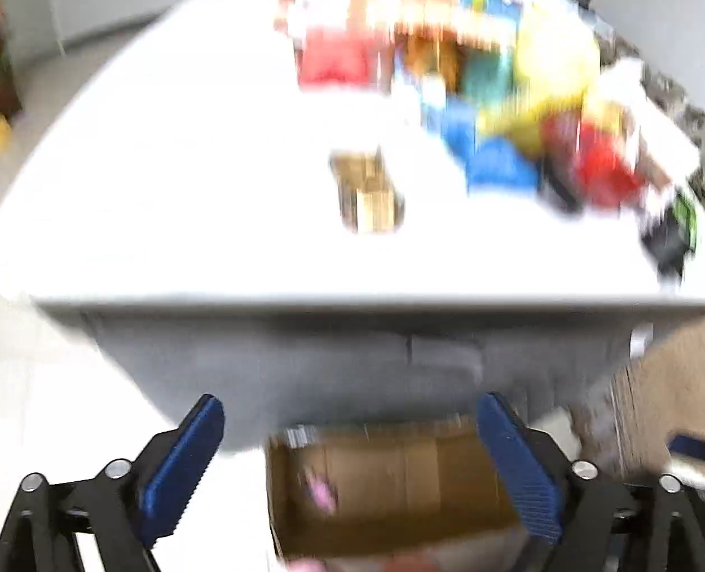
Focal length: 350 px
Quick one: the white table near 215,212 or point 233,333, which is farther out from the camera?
point 233,333
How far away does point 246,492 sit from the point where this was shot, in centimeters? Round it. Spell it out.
sixty-eight centimetres
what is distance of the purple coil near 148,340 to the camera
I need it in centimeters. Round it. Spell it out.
not in this picture
